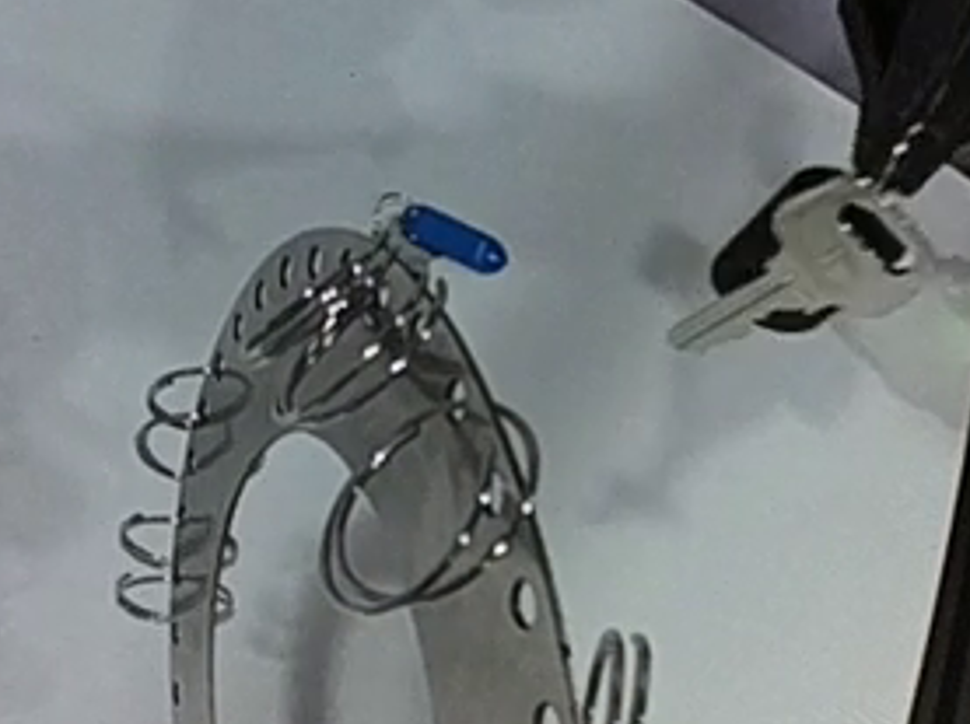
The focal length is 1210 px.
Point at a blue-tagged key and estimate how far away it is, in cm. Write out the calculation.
Pixel: (446, 239)
Opposite edges: (400, 215), (501, 265)
Size in pixels = sqrt((501 - 400)**2 + (265 - 215)**2) = 113 px
True size ~ 4.8 cm
Distance from the camera = focal length * true size / size in pixels = 1210 * 4.8 / 113 = 51.4 cm
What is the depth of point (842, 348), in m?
0.567
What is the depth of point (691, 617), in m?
0.428
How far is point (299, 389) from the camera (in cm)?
14.6
